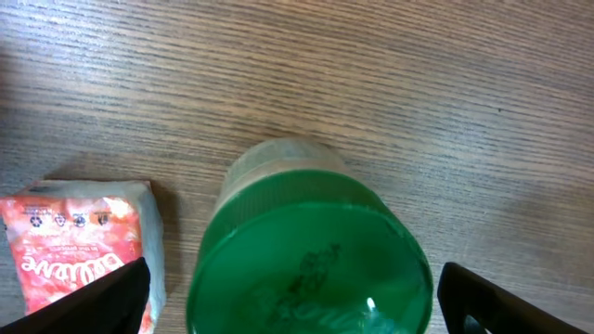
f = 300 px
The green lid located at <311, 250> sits 1 inch from the gripper's fingertips.
